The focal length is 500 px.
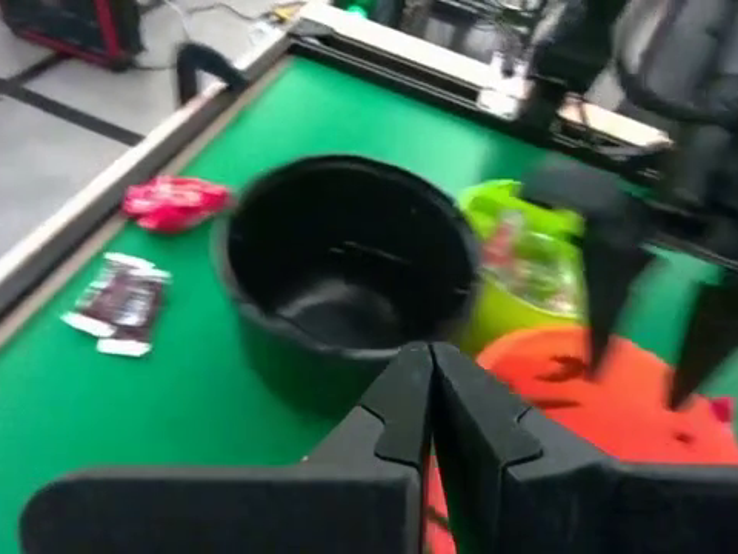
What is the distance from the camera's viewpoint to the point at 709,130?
21.5 centimetres

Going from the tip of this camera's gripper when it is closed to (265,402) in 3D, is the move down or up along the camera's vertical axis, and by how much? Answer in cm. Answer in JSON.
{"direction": "down", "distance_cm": 7.8}

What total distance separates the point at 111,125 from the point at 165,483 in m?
2.090

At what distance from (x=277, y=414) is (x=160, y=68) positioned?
6.937ft

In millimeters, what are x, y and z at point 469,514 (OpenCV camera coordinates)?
(15, 35, 73)

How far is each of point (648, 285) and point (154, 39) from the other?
233.6 centimetres

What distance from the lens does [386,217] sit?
411 millimetres

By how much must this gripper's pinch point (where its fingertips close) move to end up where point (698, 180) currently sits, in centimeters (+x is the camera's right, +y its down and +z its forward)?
(13.4, -6.3, 10.8)

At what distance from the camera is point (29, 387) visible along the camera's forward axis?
36.8 centimetres

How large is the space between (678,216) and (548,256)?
0.690ft

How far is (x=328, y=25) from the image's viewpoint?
2.483 feet

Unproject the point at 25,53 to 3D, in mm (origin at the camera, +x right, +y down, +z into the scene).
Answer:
(-1349, -879, 2004)

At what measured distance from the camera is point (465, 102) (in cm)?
69.8

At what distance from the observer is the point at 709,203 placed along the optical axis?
21.4 centimetres

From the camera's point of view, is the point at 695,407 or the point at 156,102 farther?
the point at 156,102

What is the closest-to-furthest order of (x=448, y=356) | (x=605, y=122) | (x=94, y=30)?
(x=448, y=356), (x=605, y=122), (x=94, y=30)

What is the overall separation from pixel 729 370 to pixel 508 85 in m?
0.479

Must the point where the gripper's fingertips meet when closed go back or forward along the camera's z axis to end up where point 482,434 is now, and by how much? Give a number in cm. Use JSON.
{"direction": "back", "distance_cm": 4.3}

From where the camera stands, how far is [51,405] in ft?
1.190

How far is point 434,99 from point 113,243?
458mm

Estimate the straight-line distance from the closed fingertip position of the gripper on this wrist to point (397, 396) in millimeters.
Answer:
33

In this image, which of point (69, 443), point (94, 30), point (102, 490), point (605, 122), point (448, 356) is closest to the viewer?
point (102, 490)

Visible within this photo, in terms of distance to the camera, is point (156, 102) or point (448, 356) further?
point (156, 102)

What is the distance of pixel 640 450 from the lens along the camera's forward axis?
0.333 metres

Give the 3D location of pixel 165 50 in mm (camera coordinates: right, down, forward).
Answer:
(-877, -979, 2182)

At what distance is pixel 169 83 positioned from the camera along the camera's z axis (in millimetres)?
2043

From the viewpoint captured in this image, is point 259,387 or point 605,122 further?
point 605,122
